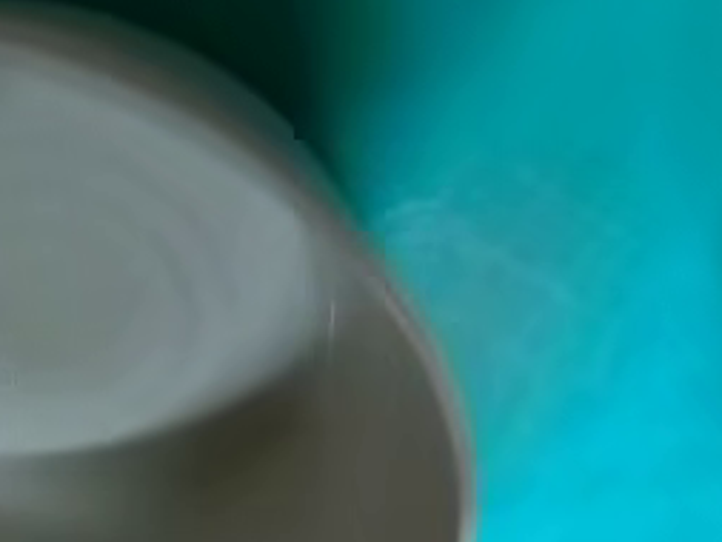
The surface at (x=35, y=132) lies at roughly 124 mm from the camera.
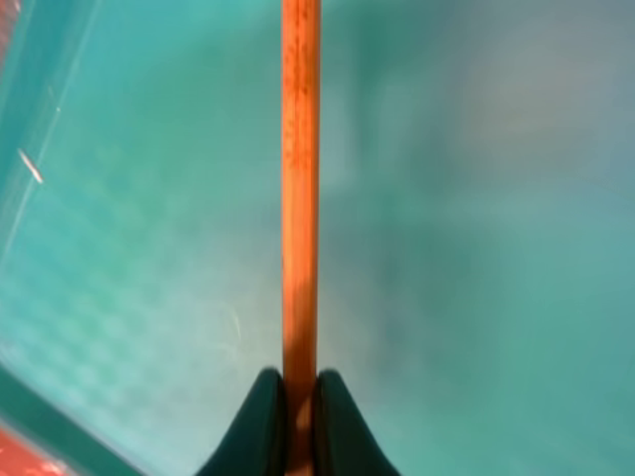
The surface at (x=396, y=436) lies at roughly 180 mm from the camera.
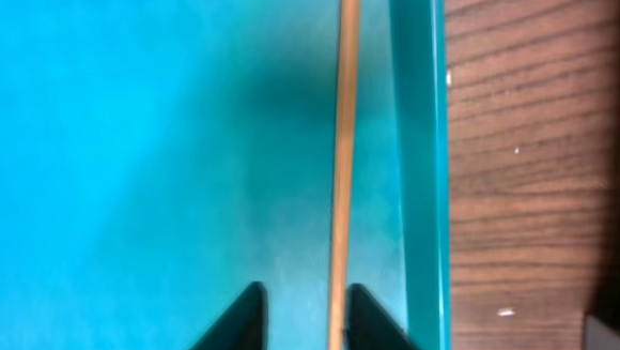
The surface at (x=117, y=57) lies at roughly 148 mm from the camera.
